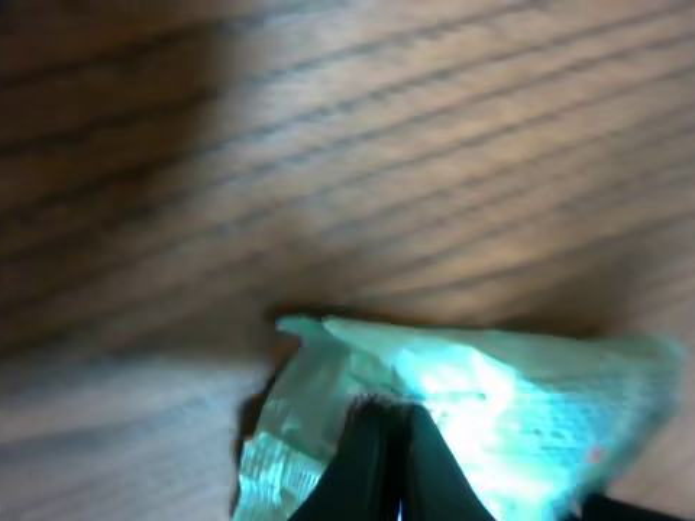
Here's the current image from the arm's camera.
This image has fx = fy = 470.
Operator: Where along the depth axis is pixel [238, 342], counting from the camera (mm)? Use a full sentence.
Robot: The distance from the camera to pixel [238, 342] is 90mm.
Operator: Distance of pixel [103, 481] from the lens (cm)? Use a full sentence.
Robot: Pixel [103, 481] sits 9cm from the camera.
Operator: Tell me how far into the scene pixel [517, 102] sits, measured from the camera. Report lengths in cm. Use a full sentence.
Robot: The distance from the camera to pixel [517, 102] is 9cm.
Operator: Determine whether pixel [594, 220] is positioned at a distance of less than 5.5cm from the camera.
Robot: no
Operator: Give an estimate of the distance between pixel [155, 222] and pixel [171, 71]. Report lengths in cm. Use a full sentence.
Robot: The distance of pixel [155, 222] from pixel [171, 71] is about 2cm.
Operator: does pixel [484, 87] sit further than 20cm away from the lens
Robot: no
